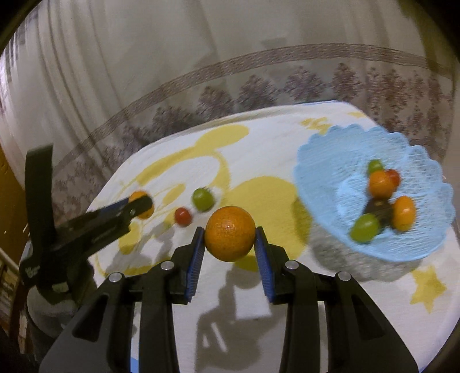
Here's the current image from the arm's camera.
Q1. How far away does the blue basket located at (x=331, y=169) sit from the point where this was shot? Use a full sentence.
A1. The estimated depth of the blue basket located at (x=331, y=169) from the camera is 21.5 cm.

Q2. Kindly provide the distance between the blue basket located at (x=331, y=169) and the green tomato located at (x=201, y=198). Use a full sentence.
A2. Taking depth into account, the blue basket located at (x=331, y=169) and the green tomato located at (x=201, y=198) are 19.3 cm apart.

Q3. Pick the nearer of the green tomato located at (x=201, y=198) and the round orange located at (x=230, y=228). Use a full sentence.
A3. Looking at the green tomato located at (x=201, y=198) and the round orange located at (x=230, y=228), what sits nearer the lens is the round orange.

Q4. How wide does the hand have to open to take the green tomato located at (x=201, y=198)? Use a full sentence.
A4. The green tomato located at (x=201, y=198) has a width of 3.1 cm.

